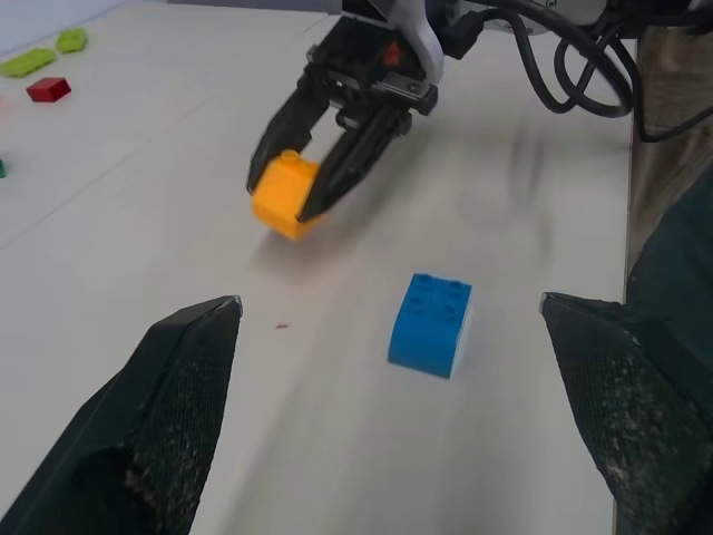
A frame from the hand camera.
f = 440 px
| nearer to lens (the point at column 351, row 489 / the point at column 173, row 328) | point at column 173, row 328 |
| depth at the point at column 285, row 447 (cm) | 18.6 |
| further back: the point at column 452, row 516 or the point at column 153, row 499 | point at column 452, row 516 |
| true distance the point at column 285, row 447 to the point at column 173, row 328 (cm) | 12.8 |
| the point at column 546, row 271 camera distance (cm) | 24.4 |
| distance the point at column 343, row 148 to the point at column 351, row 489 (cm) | 15.8 |
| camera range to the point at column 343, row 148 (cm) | 22.5 |
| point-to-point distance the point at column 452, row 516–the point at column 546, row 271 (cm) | 14.1 |
